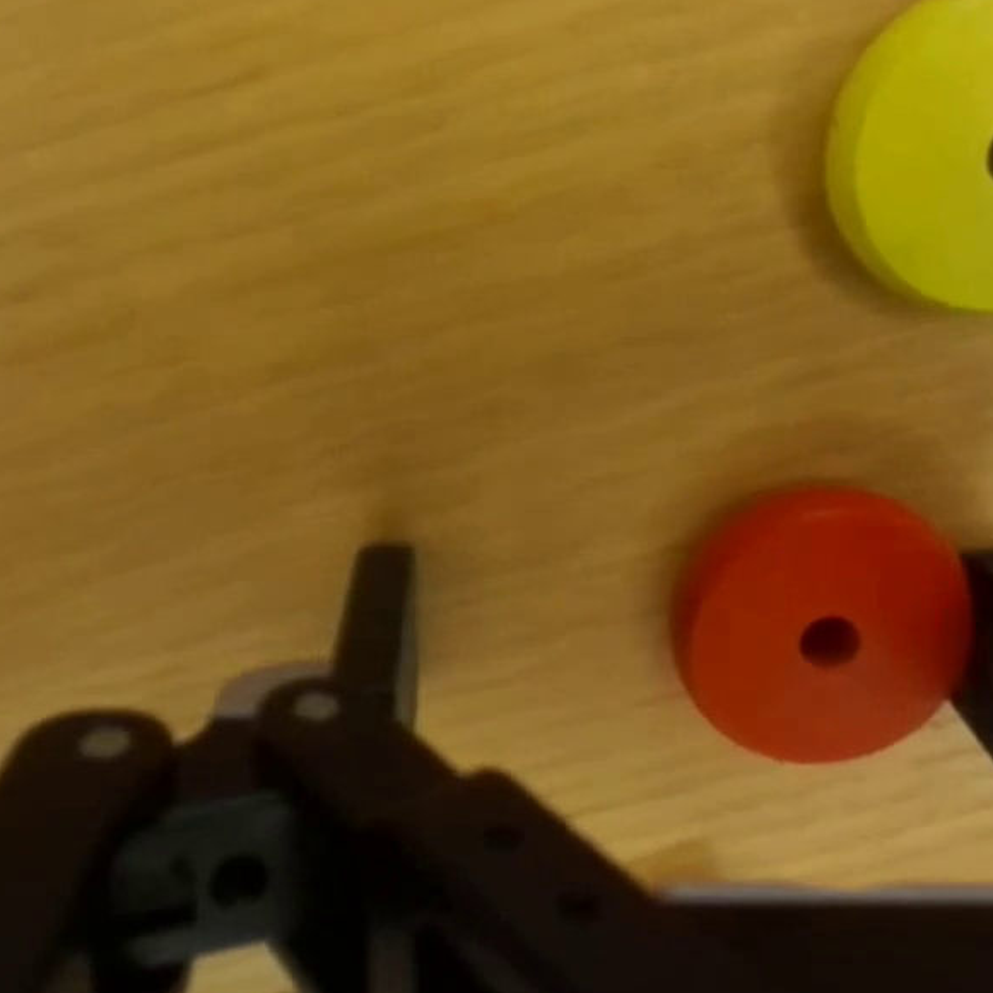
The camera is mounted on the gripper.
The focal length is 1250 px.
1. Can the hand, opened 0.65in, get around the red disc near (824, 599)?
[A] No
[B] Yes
A
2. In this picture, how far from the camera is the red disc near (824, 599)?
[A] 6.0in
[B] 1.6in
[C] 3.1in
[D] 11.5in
A
